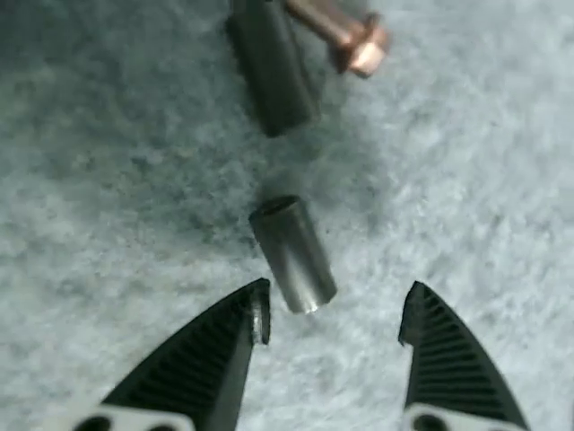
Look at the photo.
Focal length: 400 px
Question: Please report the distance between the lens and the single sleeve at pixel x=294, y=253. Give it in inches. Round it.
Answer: Depth: 5 inches.

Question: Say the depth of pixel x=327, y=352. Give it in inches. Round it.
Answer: Looks like 6 inches.

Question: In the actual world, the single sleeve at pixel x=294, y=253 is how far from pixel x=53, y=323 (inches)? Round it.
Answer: I'd say 3 inches.

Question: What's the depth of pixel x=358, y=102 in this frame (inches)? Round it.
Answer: 5 inches or so.

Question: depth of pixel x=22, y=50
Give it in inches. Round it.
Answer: I'd say 4 inches.

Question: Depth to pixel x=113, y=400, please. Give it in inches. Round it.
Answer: About 3 inches.

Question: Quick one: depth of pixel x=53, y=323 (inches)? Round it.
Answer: That's 5 inches.

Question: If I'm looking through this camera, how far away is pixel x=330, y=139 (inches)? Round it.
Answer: The camera is 5 inches from pixel x=330, y=139.

